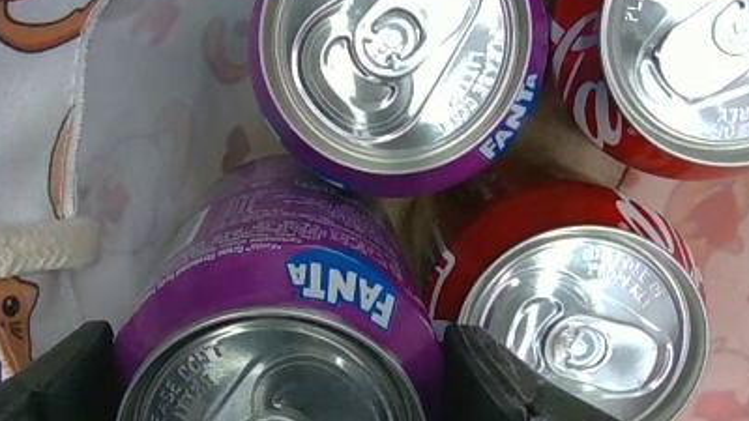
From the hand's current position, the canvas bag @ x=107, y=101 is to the left.
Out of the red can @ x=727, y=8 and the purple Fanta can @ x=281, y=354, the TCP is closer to the purple Fanta can.
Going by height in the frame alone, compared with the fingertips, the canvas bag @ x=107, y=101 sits higher.
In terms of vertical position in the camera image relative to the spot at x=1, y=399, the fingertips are further up.
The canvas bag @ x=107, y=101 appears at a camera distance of 158 millimetres.
